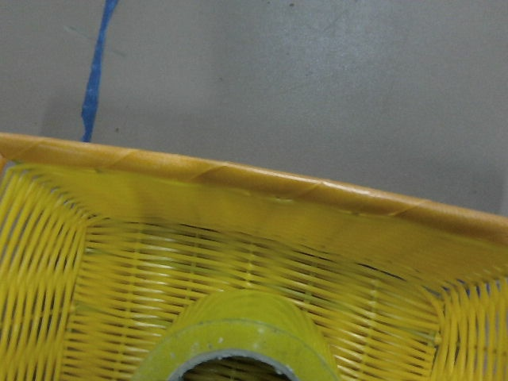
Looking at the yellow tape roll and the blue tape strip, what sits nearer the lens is the yellow tape roll.
